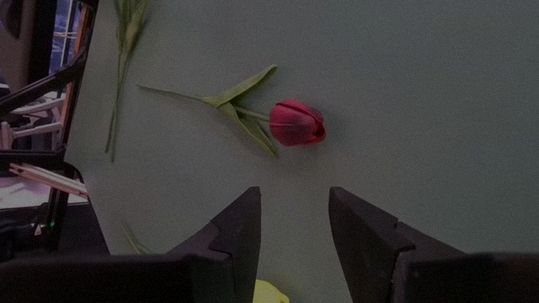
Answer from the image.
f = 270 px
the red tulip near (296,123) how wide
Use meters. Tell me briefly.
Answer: Somewhere near 0.040m.
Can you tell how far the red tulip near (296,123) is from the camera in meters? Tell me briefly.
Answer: Roughly 0.187m.
